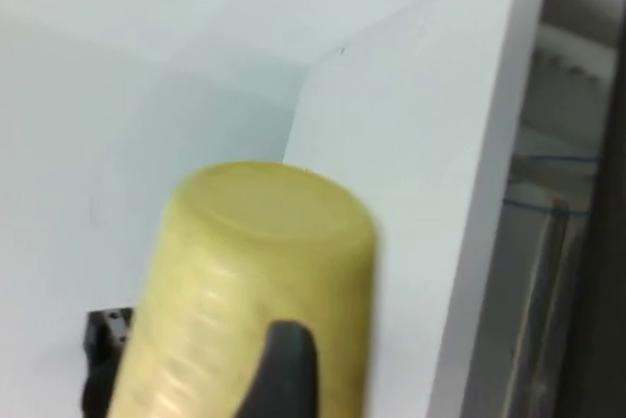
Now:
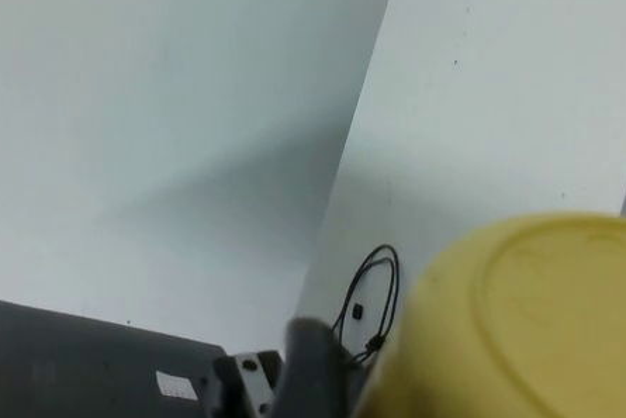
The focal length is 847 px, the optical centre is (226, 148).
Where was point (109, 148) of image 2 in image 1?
[30, 288]
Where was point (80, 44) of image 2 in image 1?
[7, 193]
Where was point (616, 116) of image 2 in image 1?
[440, 224]
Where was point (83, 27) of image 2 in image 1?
[10, 179]
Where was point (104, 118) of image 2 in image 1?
[27, 260]
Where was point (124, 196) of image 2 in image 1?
[43, 333]
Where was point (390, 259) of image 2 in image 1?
hidden
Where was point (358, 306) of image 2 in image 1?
out of view
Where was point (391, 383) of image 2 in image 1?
on the gripper
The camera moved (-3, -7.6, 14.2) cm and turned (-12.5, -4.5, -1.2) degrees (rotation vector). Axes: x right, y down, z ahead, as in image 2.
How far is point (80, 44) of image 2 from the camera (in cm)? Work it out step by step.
In image 1: (7, 193)
Lens distortion: small
Corrected for the turn = (7, 193) rotated by (12.5, 4.5, 1.2) degrees = (76, 4)
Parallax in y = 4 − 44 = -40 px
Pixels from centre = 4 − 148 = -144 px
Depth = (focal length × move down − pixels from centre × move ahead) ÷ parallax = (847 × (-7.6) − (-144) × 14.2) ÷ (-40) = (-6437.2 − (-2044.8)) ÷ (-40) = -4392.4 ÷ (-40) = 109.8 cm
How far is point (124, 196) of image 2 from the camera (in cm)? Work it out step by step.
In image 1: (43, 333)
Lens distortion: small
Corrected for the turn = (43, 333) rotated by (12.5, 4.5, 1.2) degrees = (113, 141)
Parallax in y = 141 − 196 = -55 px
Pixels from centre = 141 − 148 = -7 px
Depth = (focal length × move down − pixels from centre × move ahead) ÷ parallax = (847 × (-7.6) − (-7) × 14.2) ÷ (-55) = (-6437.2 − (-99.4)) ÷ (-55) = -6337.8 ÷ (-55) = 115.2 cm
